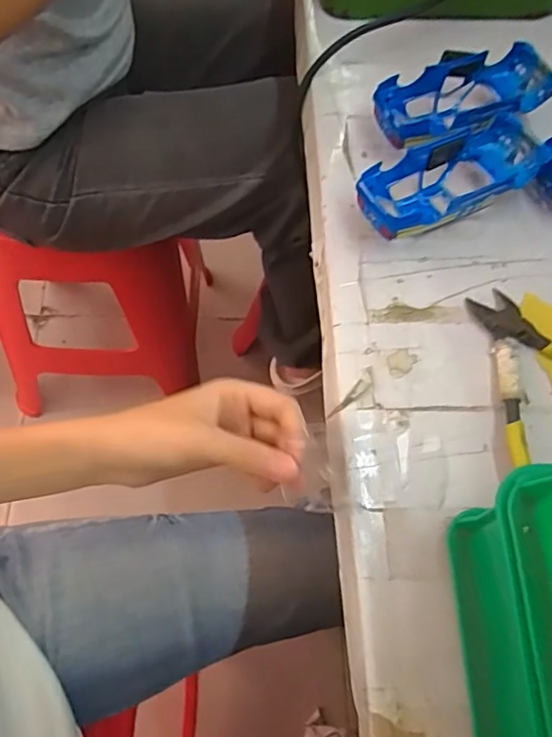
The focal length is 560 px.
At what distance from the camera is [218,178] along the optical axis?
23.43 inches

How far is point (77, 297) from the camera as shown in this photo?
120.9 centimetres

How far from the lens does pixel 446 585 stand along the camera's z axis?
300mm

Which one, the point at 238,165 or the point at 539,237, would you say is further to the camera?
the point at 238,165

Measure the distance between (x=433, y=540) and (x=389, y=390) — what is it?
9.1cm

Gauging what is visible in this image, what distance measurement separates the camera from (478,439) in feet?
1.12

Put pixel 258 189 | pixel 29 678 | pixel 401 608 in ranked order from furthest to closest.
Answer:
pixel 258 189 → pixel 29 678 → pixel 401 608

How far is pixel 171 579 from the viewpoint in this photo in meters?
0.45

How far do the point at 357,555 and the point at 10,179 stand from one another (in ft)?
1.67

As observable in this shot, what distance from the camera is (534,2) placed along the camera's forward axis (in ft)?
1.72

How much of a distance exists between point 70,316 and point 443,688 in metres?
1.11

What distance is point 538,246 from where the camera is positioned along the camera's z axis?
0.41 m

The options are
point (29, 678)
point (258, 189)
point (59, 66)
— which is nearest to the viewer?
point (29, 678)

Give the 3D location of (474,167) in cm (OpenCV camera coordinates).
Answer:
(14.3, -14.5, 42.5)

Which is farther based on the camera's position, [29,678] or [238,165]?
[238,165]

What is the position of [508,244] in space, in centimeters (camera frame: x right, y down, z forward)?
(16.3, -8.7, 41.3)

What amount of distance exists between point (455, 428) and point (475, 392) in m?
0.03

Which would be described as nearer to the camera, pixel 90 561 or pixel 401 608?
pixel 401 608

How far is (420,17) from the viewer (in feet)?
1.65

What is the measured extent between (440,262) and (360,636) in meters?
0.25

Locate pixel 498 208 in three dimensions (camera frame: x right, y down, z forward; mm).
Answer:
(162, -117, 430)

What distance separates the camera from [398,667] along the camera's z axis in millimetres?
281

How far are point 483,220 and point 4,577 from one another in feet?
1.51
